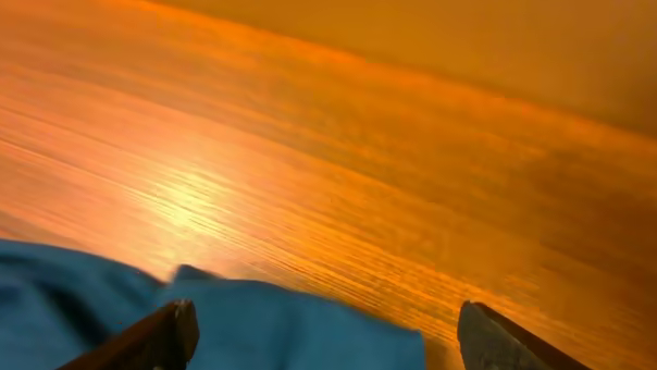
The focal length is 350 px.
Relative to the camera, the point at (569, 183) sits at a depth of 23.0cm.
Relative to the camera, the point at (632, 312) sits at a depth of 20.1cm.
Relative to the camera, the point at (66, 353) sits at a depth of 22.8cm.
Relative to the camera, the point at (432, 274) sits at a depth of 22.0cm.
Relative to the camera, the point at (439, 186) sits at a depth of 23.9cm.
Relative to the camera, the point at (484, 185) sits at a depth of 23.6cm.
